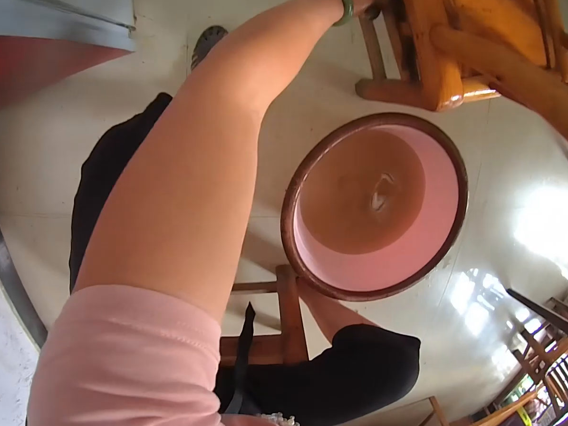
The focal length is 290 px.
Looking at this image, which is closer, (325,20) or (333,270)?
(325,20)

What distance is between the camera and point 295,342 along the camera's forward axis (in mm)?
529

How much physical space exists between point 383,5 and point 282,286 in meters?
0.62

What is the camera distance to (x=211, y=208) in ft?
0.45

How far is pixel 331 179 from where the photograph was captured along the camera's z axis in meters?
0.66

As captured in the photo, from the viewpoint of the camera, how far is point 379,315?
0.89 meters

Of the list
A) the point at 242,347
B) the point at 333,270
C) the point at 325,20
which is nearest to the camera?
the point at 325,20

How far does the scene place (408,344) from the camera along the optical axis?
47.2 cm

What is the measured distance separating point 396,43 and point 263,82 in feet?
0.95

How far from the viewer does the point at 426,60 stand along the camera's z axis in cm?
29.6

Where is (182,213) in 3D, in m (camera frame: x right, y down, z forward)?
(-0.046, 0.001, 0.126)

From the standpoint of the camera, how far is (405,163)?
63.0 centimetres

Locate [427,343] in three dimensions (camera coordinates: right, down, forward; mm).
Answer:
(604, 562, 1042)

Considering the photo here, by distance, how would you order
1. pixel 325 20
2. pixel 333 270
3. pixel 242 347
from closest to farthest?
pixel 325 20
pixel 242 347
pixel 333 270

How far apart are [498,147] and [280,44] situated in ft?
2.66

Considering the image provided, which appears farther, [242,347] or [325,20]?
[242,347]

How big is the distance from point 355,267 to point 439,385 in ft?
3.96

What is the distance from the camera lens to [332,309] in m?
0.63

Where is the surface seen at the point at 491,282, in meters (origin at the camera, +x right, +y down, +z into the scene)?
(1.733, 0.611, 1.942)

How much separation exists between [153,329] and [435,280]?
96.3 centimetres

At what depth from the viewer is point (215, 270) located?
0.13 m

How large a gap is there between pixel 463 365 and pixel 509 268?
754mm

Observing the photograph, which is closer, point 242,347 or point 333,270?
point 242,347
